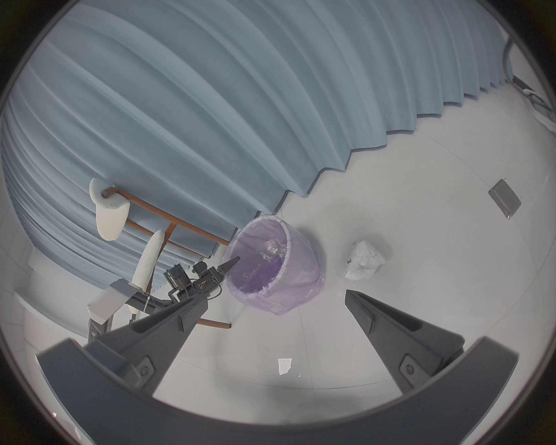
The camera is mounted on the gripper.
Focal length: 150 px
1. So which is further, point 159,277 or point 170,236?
point 159,277
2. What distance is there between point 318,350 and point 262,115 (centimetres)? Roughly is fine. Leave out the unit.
76
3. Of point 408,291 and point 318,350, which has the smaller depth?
point 408,291
